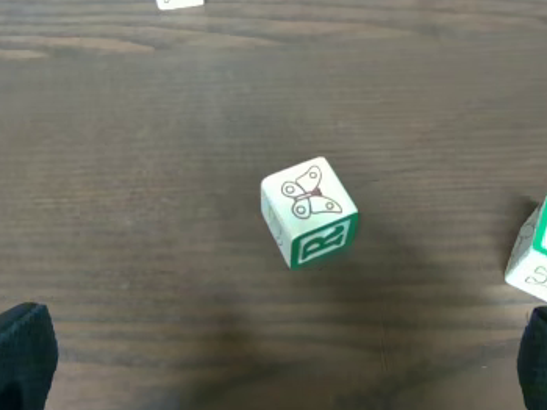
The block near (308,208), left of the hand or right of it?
right
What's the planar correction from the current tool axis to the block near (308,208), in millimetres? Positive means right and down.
[11, 35]
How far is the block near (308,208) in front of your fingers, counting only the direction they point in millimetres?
99
